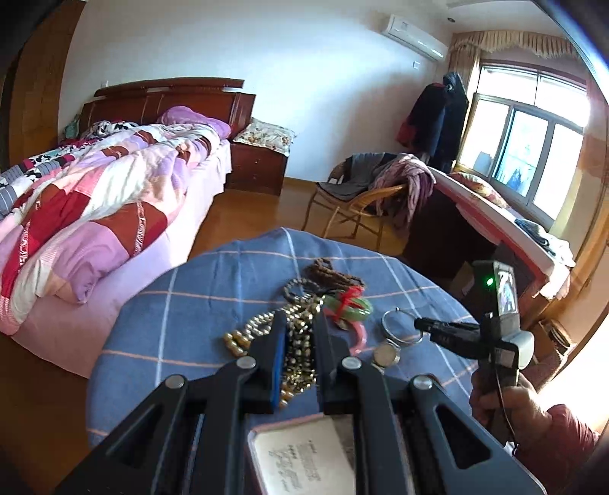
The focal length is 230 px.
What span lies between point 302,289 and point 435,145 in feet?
6.952

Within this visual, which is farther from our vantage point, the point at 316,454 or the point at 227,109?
the point at 227,109

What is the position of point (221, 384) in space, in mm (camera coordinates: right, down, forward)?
(-24, 39, 63)

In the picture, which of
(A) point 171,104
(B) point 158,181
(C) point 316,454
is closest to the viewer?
(C) point 316,454

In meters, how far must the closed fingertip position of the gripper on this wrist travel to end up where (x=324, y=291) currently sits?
0.199

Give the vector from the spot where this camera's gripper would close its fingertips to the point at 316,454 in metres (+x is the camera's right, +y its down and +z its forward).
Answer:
(0.017, 0.136, 0.021)

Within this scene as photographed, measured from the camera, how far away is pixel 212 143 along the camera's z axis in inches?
52.00

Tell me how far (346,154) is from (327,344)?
253.8cm

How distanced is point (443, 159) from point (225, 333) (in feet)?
7.522

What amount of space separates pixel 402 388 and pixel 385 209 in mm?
1290

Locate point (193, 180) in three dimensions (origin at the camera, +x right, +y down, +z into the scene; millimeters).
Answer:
(-483, -366, 964)

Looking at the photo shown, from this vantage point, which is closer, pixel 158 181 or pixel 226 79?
pixel 158 181

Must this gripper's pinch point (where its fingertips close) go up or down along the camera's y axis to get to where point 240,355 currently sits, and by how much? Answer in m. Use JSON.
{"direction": "down", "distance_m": 0.063}

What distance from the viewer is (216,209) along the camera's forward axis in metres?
1.664

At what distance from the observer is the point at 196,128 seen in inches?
54.12

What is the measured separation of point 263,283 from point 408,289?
25.2cm

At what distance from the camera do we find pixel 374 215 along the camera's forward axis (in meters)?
1.227

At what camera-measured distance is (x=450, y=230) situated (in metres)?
1.319

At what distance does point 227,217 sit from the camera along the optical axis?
160.7 cm

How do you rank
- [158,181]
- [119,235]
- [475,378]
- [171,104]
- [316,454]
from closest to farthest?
[316,454]
[475,378]
[119,235]
[158,181]
[171,104]

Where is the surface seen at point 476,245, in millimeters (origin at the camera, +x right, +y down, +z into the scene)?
(1348, -106, 1377)

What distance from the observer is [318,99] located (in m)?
1.899

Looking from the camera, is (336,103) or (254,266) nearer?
(254,266)

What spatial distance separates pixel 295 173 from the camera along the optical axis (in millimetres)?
2361

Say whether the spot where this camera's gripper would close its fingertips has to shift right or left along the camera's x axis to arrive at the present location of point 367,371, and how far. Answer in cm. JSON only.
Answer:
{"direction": "right", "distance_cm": 2.3}

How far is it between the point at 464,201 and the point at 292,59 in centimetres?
195.2

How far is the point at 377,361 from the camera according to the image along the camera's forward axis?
0.246m
